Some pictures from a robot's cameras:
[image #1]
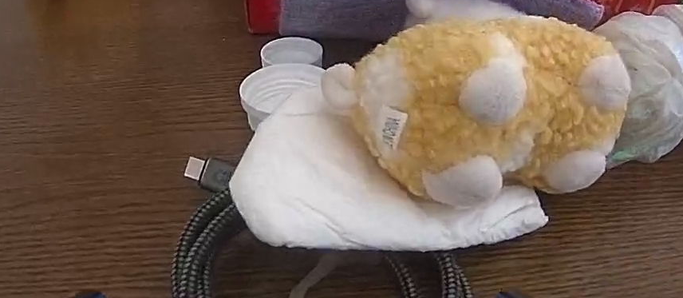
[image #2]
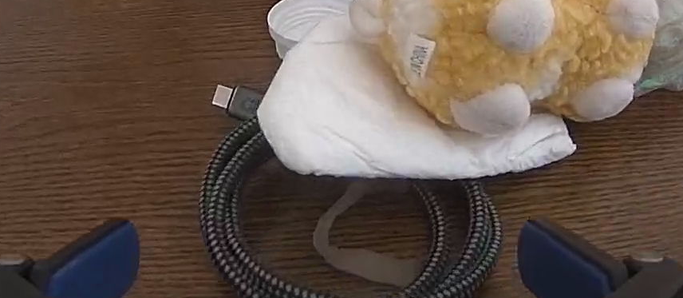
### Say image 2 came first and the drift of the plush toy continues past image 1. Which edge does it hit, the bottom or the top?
the bottom

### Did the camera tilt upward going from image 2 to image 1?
yes

